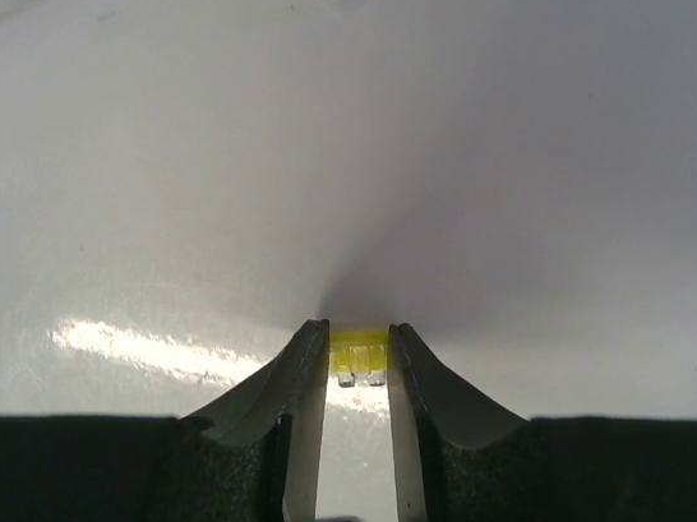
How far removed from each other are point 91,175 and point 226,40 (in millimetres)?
53

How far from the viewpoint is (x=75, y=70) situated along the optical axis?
5.17 inches

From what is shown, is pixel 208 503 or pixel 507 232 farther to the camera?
pixel 507 232

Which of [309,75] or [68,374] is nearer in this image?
[309,75]

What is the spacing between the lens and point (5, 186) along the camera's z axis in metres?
0.143

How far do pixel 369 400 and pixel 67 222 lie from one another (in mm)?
104

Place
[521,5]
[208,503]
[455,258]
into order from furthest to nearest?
[455,258] > [521,5] > [208,503]

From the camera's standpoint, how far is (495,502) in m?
0.042

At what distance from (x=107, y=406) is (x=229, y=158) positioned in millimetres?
93

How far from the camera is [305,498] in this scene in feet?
0.278

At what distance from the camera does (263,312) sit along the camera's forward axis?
0.496ft

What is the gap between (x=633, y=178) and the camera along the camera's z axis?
0.133m

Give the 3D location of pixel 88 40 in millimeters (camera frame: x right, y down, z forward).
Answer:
(-65, -56, 129)

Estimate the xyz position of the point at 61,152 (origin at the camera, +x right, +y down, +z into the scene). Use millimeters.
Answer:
(-78, -29, 139)

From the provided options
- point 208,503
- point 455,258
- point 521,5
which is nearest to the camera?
point 208,503

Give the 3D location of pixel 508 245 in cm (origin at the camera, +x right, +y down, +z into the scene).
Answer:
(4.5, -0.4, 14.1)

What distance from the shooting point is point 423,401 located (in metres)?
0.085

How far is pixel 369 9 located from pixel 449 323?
88 millimetres

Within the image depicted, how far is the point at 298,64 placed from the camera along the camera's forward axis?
12.8 centimetres

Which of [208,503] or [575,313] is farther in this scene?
[575,313]

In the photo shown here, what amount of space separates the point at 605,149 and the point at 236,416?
114mm

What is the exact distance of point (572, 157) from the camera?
13.2cm

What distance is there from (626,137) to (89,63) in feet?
0.460
